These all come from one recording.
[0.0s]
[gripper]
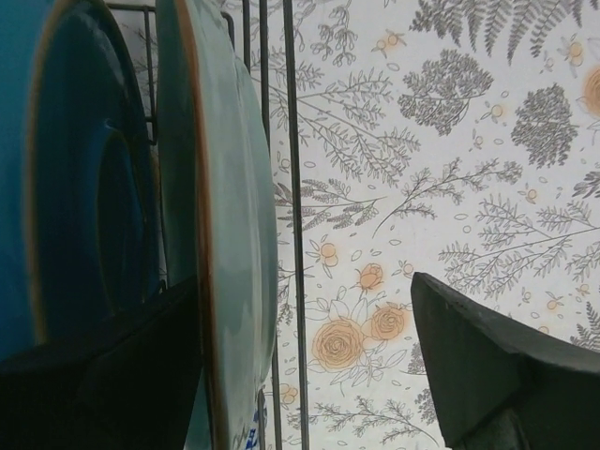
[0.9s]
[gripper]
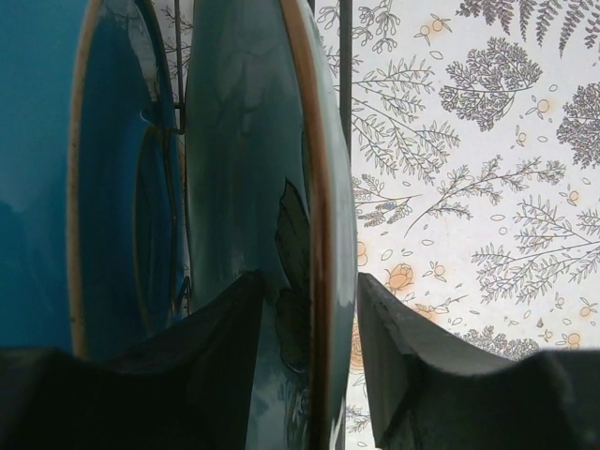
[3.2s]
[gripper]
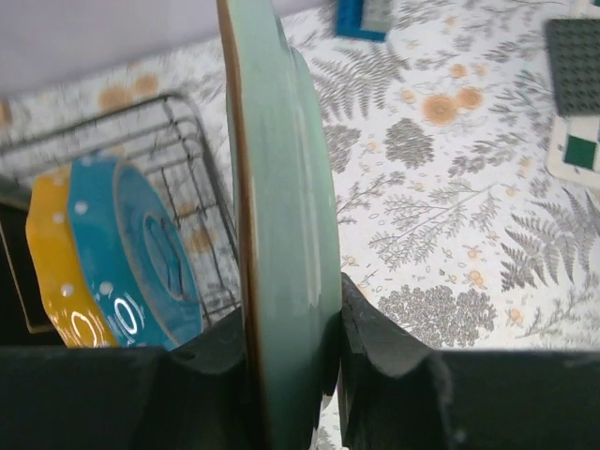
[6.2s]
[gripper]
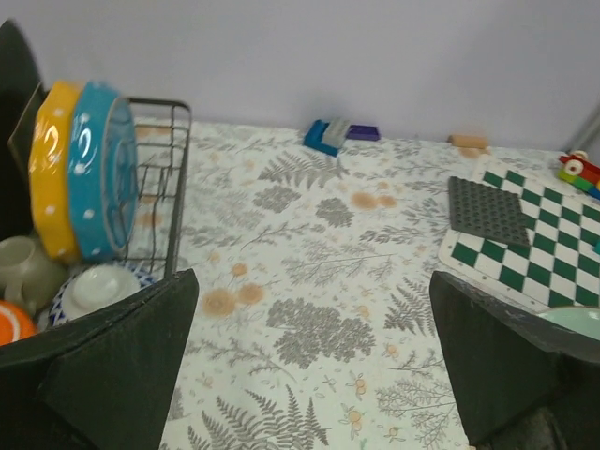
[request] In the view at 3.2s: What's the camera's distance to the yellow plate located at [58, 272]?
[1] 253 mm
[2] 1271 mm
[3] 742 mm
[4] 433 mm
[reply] 1
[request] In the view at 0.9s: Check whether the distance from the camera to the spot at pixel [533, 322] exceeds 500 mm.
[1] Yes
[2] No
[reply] 2
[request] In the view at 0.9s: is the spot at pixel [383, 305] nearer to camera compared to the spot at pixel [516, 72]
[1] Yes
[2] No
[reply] 1
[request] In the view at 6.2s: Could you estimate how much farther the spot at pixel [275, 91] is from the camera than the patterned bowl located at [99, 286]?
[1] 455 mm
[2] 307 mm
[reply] 2
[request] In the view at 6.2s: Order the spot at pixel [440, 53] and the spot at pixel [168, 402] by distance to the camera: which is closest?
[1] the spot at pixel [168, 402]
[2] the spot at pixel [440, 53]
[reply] 1
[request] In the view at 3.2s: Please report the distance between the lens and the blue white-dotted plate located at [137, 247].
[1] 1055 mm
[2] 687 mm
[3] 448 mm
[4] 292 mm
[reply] 4
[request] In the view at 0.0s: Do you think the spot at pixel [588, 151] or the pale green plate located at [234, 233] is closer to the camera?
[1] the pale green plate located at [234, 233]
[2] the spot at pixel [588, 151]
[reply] 1
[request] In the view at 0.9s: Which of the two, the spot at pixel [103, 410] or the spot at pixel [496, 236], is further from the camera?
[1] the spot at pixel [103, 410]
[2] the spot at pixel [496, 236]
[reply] 2
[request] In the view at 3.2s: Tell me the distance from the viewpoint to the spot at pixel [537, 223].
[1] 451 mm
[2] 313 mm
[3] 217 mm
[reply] 1
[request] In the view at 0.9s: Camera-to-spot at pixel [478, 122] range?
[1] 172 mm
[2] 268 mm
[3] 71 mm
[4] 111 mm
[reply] 2
